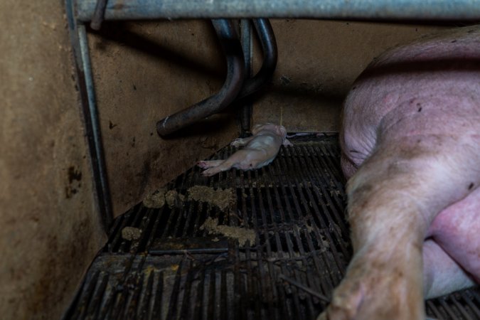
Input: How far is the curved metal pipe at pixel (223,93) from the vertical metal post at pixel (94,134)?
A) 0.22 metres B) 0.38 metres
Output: B) 0.38 metres
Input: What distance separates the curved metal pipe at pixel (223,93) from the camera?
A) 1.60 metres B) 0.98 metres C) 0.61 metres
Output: A) 1.60 metres
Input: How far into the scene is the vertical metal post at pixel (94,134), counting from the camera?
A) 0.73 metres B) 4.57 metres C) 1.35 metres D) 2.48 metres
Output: C) 1.35 metres
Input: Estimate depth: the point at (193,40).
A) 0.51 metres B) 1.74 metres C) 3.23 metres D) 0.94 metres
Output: B) 1.74 metres
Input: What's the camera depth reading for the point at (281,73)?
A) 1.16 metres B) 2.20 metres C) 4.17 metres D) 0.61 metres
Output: B) 2.20 metres
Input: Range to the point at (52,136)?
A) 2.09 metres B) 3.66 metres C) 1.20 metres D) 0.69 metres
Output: C) 1.20 metres
